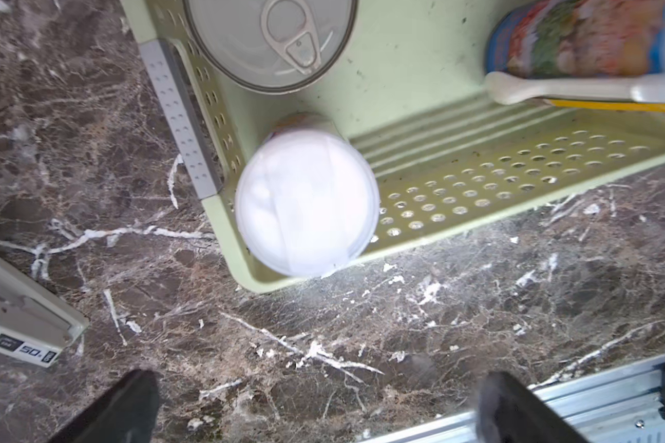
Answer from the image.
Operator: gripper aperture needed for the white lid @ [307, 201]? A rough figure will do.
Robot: 64 mm
